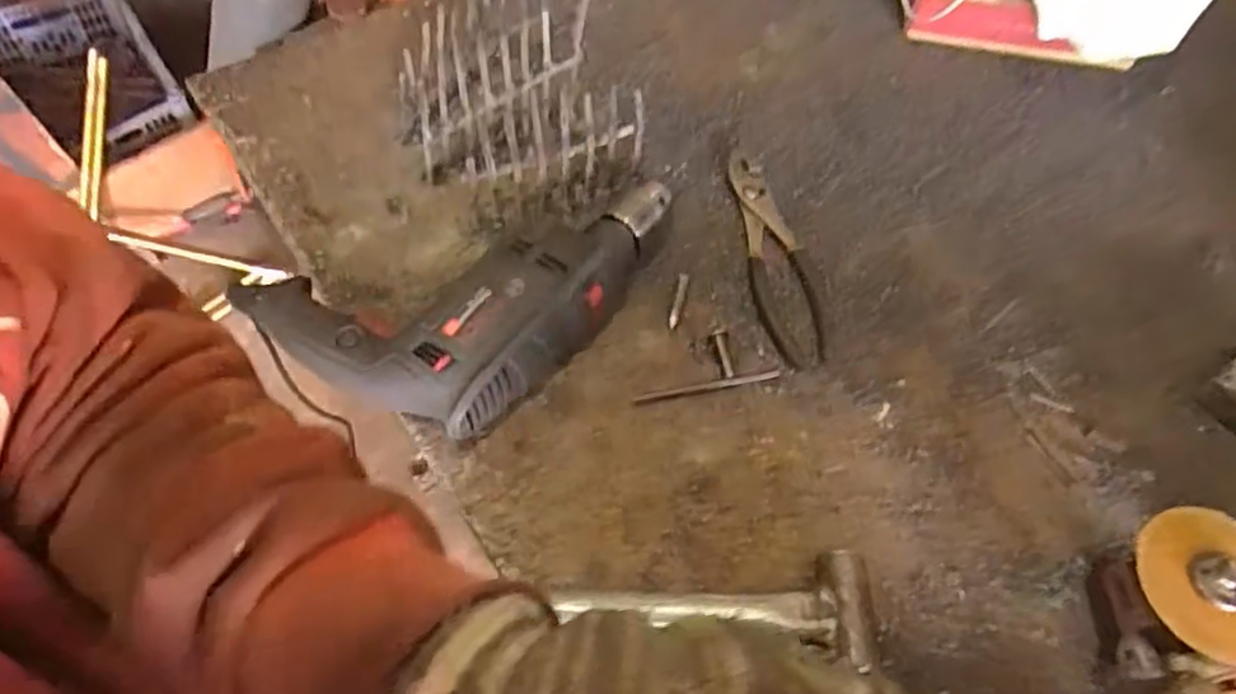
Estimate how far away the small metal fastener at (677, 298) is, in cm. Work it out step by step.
Opposite edges: (685, 273), (671, 330)
Actual size parallel to the image plane ≈ 4.5 cm
Apparent size = √((685 − 671)² + (330 − 273)²) = 59 px
Focal length ≈ 760 px
Depth = focal length × actual size ÷ apparent size = 760 × 4.5 ÷ 59 = 58.0 cm
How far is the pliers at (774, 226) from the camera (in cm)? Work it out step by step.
Opposite edges: (732, 152), (803, 367)
Actual size parallel to the image plane ≈ 18.0 cm
Apparent size = √((803 − 732)² + (367 − 152)²) = 226 px
Depth = focal length × actual size ÷ apparent size = 760 × 18.0 ÷ 226 = 60.5 cm
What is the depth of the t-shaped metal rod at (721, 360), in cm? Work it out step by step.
Opposite edges: (631, 400), (783, 370)
Actual size parallel to the image plane ≈ 11.2 cm
Apparent size = √((783 − 631)² + (400 − 370)²) = 155 px
Depth = focal length × actual size ÷ apparent size = 760 × 11.2 ÷ 155 = 54.9 cm
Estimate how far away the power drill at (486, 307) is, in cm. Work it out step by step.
Opposite edges: (231, 304), (670, 197)
Actual size parallel to the image plane ≈ 32.6 cm
Apparent size = √((670 − 231)² + (304 − 197)²) = 452 px
Depth = focal length × actual size ÷ apparent size = 760 × 32.6 ÷ 452 = 54.8 cm
